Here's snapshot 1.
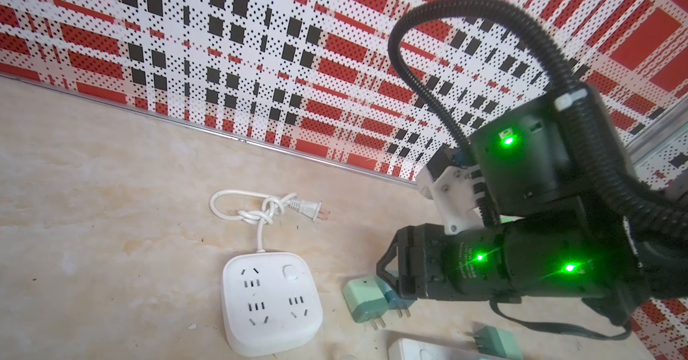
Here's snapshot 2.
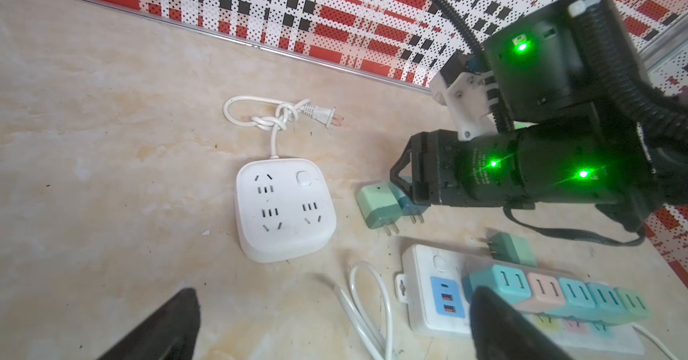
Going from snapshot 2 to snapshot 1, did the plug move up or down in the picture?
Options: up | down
down
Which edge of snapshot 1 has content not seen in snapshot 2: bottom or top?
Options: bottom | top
top
